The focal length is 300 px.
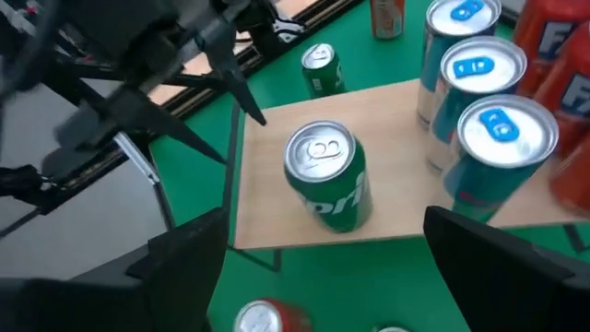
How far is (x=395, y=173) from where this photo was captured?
33.2cm

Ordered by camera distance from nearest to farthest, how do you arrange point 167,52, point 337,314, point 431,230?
point 431,230, point 167,52, point 337,314

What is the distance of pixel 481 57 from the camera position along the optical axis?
209 mm

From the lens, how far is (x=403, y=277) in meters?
0.412

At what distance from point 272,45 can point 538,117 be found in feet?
1.903

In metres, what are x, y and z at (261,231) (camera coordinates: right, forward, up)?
(-0.040, 0.346, -0.075)

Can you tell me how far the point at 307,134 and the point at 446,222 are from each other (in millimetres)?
157

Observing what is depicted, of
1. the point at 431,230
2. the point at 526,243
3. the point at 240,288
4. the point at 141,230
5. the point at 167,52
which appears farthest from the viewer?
the point at 141,230

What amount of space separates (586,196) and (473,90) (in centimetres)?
13.9

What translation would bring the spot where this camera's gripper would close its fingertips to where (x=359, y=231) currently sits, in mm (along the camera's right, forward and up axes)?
(57, 205, -48)

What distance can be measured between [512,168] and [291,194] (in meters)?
0.229

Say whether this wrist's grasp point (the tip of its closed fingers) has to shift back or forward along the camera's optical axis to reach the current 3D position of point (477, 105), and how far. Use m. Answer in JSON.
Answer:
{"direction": "forward", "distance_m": 0.084}

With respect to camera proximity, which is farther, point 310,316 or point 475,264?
point 310,316

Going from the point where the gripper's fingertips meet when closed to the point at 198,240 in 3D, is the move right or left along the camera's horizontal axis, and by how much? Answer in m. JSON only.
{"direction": "left", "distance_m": 0.037}

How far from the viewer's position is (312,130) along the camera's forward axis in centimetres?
23.8

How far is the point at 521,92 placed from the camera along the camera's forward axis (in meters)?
0.307

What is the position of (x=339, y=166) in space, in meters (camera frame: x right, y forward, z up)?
(0.032, 0.214, 0.001)

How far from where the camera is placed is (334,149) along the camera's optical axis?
8.79 inches

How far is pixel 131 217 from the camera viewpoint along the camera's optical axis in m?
0.636

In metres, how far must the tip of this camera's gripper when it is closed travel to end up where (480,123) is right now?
0.144

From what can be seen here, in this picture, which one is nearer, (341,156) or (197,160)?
(341,156)

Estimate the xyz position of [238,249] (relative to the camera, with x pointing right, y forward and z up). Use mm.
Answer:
(-67, 346, -95)

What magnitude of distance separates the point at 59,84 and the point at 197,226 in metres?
0.577

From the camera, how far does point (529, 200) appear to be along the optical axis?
0.913 feet

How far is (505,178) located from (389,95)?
22.3 cm

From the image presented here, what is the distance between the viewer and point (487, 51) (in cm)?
21.3

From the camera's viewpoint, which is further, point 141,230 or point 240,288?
point 141,230
